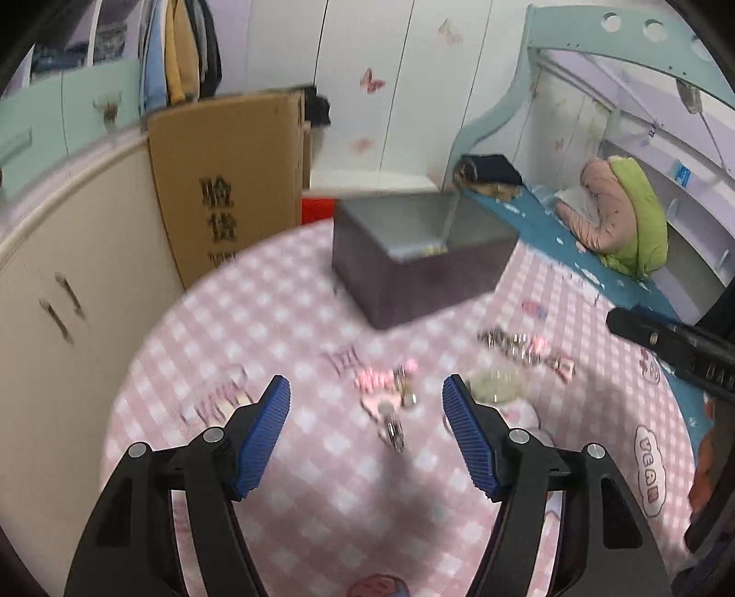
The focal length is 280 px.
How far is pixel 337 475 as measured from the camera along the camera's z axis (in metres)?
0.138

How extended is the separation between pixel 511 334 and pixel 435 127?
144.9 cm

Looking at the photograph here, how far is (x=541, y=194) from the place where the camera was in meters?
1.423

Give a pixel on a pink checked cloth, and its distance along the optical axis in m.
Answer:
[294,505], 0.121 m

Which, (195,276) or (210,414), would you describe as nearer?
(210,414)

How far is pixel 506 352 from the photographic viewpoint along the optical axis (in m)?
0.216

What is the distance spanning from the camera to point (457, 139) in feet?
4.268

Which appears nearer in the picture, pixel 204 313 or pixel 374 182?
pixel 204 313

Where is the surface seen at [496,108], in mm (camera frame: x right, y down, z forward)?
(699, -1095, 1154)

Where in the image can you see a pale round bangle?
(495, 385)

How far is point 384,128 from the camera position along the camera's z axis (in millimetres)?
1256

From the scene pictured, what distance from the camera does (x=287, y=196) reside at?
0.750 metres

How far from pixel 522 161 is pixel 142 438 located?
6.422 feet

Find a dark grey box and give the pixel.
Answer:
[414, 271]

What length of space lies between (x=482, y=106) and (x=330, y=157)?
34.85 inches

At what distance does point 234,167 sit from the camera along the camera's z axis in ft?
2.144

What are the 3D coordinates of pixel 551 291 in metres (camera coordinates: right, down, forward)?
(0.217, -0.019, 0.287)

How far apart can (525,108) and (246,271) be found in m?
1.763

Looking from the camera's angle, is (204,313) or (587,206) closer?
(204,313)

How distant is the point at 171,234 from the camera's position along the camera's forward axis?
762 mm
